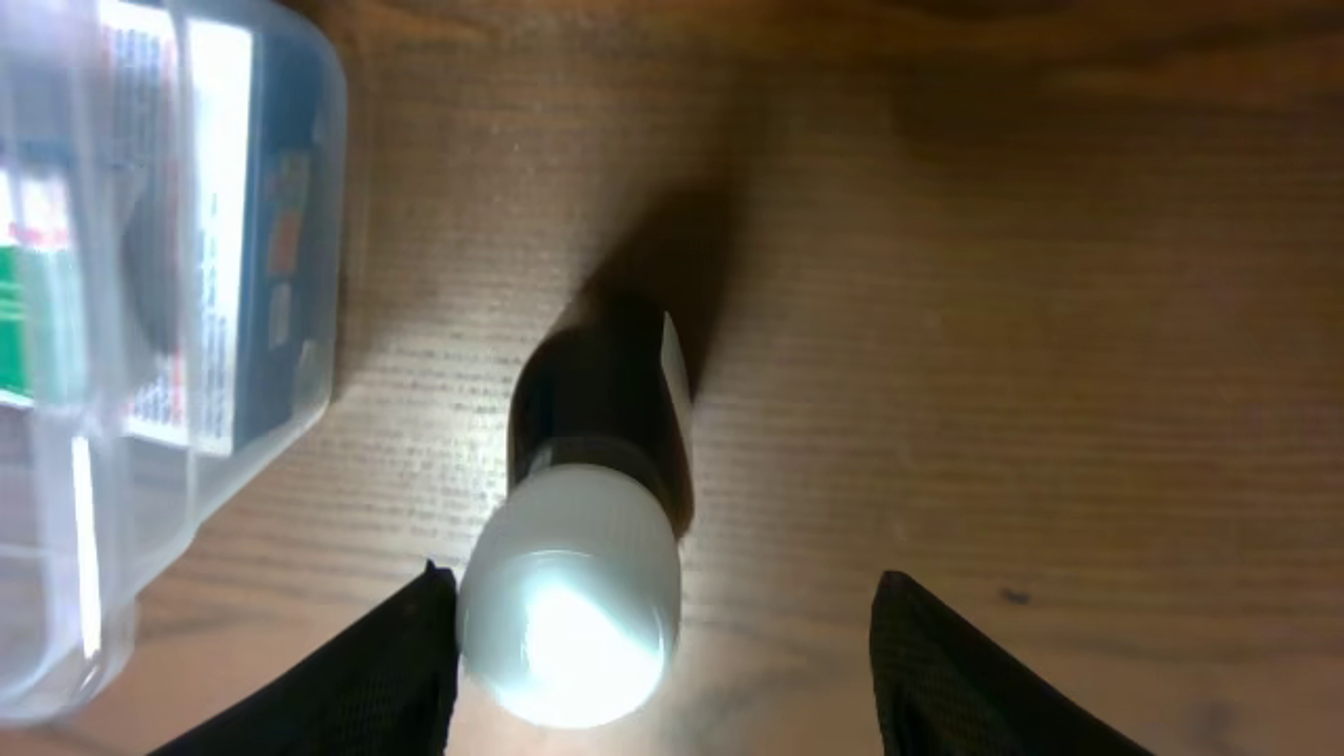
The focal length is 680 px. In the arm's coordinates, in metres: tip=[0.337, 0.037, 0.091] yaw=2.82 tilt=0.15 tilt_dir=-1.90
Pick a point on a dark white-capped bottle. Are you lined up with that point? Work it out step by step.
Dark white-capped bottle: pixel (572, 584)
Where the gripper would land: (664, 625)
Offset right in the image ≈ -0.011 m
Offset up in the image ≈ 0.011 m
Image right, in the arm's axes = (cos(yaw), sin(yaw)) = (cos(2.82), sin(2.82)) = (-0.949, 0.316)
Image up, in the arm's axes = (-sin(yaw), cos(yaw)) = (-0.316, -0.949)
Move = offset right × image right + offset up × image up = -0.011 × (-0.949, 0.316) + 0.011 × (-0.316, -0.949) = (0.007, -0.014) m
New position = tip + move = (0.337, 0.037) + (0.007, -0.014) = (0.344, 0.023) m
Length of the move = √(0.007² + (-0.014)²) = 0.016 m
Lined up (within 0.02 m)? 0.016 < 0.02, so yes
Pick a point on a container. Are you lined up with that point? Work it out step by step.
Container: pixel (175, 101)
Where the gripper would land: (664, 625)
Offset right in the image ≈ -0.104 m
Offset up in the image ≈ 0.076 m
Image right, in the arm's axes = (cos(yaw), sin(yaw)) = (cos(2.82), sin(2.82)) = (-0.949, 0.316)
Image up, in the arm's axes = (-sin(yaw), cos(yaw)) = (-0.316, -0.949)
Move = offset right × image right + offset up × image up = -0.104 × (-0.949, 0.316) + 0.076 × (-0.316, -0.949) = (0.075, -0.105) m
New position = tip + move = (0.337, 0.037) + (0.075, -0.105) = (0.412, -0.068) m
Length of the move = √(0.075² + (-0.105)²) = 0.129 m
Lined up (within 0.02 m)? 0.129 ≥ 0.02, so no
